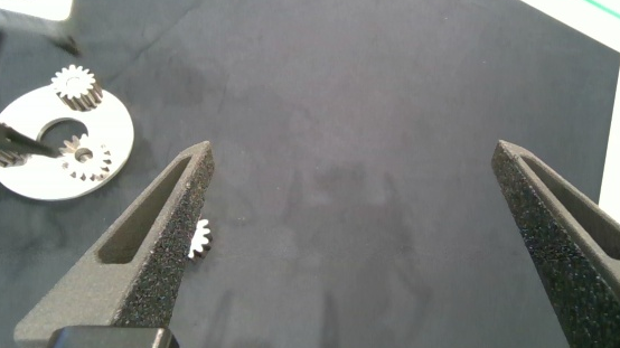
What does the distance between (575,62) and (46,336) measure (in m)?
0.732

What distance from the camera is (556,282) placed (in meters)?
0.088

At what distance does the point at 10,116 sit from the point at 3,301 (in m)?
0.191

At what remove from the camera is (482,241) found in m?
0.434

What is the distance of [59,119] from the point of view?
1.327ft

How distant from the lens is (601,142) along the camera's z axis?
520 mm

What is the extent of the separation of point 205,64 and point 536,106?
476 millimetres

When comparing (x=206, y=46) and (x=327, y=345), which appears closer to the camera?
(x=327, y=345)

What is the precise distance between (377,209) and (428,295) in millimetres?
110

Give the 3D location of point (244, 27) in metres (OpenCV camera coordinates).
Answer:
(-0.090, -0.202, 0.499)

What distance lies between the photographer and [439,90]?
509mm

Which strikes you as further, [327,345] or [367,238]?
[367,238]

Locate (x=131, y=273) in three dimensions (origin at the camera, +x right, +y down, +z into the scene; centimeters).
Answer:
(-3.6, 2.0, 7.5)

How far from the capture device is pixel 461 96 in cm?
51.1

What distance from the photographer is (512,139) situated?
0.497 meters

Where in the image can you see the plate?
(113, 135)

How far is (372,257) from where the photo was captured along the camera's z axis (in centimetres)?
40.7

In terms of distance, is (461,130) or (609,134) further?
(609,134)
